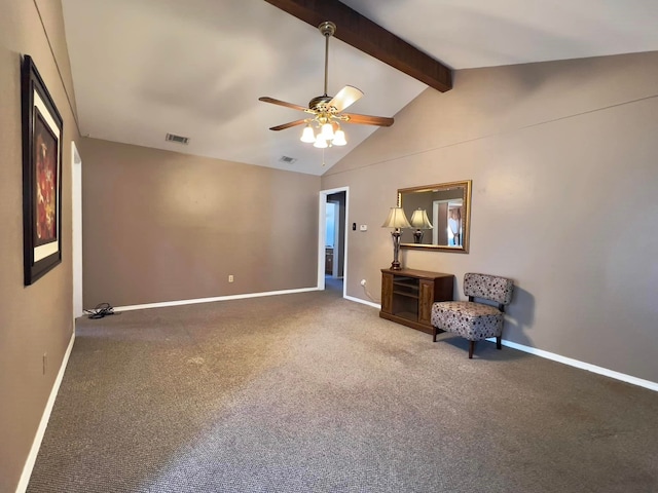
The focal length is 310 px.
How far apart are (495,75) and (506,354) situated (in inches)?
124

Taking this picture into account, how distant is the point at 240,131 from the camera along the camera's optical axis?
459 cm

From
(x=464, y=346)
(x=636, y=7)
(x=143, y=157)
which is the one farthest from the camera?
(x=143, y=157)

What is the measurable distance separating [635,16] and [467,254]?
97.2 inches

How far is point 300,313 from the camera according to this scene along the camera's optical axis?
462 centimetres

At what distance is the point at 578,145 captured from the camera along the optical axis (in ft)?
9.66

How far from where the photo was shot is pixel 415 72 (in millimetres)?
3531

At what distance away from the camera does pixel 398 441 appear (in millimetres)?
1846

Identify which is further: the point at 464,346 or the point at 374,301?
the point at 374,301

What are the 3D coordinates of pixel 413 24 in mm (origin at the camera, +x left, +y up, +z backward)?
(-804, 2109, -2912)

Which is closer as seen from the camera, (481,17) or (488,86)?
(481,17)

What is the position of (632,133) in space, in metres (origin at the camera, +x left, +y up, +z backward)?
(-2.62, 0.98, -2.65)

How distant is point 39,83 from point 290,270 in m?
4.81

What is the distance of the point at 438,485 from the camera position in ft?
5.02

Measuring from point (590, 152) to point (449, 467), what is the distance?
118 inches

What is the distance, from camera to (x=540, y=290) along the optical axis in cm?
323

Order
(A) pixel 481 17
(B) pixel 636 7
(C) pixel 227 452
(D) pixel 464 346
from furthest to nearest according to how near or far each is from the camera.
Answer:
1. (D) pixel 464 346
2. (A) pixel 481 17
3. (B) pixel 636 7
4. (C) pixel 227 452

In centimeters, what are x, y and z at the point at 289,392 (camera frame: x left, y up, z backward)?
(31, -113, -237)

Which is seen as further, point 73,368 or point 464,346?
point 464,346

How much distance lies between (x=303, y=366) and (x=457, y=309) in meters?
1.71

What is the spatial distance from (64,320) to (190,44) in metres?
2.83

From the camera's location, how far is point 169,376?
2.58m

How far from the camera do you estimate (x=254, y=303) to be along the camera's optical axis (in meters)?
5.21
